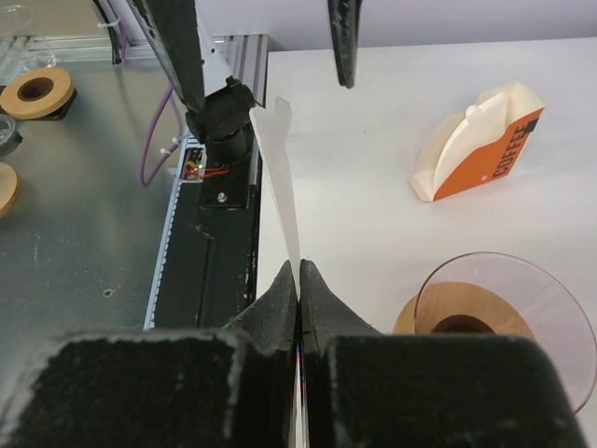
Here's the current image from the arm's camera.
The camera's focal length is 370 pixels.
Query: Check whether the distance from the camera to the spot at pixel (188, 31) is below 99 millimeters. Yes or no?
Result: no
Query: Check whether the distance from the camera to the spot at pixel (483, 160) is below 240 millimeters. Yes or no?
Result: no
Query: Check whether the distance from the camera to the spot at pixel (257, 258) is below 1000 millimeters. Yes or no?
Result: yes
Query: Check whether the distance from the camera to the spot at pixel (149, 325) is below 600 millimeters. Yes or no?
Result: yes
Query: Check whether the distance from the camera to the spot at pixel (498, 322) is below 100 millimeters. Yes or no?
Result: no
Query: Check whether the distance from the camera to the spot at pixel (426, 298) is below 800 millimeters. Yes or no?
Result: yes
